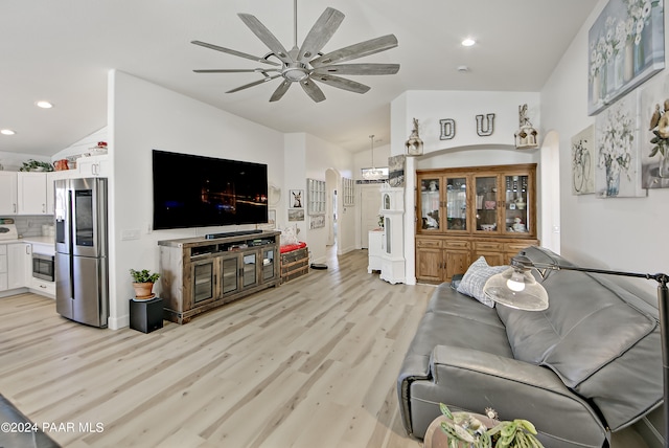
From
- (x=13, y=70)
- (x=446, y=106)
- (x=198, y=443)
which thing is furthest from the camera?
(x=446, y=106)

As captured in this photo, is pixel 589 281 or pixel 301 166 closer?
pixel 589 281

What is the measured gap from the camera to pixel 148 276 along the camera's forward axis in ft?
11.5

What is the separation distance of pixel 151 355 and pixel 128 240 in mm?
1454

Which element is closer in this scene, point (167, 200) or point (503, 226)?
point (167, 200)

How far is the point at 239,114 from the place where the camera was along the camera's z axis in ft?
16.8

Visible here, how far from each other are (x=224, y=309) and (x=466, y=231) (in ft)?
13.2

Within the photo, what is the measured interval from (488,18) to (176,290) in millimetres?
4351

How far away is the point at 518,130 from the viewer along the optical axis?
4.40 metres

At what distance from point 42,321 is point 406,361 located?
4342mm

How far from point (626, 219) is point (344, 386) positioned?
7.61 feet

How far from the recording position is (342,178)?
849cm

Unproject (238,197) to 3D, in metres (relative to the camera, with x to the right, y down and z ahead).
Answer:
(-1.57, -0.44, 4.98)

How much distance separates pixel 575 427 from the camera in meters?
1.30

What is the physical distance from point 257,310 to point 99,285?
1.79m

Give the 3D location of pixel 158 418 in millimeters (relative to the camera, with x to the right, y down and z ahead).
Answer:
(-1151, 1267, 1981)

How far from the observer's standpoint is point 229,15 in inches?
106

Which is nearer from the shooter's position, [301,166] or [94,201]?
[94,201]

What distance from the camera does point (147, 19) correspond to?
2.62 m

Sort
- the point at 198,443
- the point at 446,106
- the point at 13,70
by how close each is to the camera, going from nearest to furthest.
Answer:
the point at 198,443, the point at 13,70, the point at 446,106

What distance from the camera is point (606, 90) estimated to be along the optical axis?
7.38 feet

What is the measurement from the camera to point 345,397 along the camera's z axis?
2.20m

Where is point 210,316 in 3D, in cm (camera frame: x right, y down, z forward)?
(-156, 116, 382)
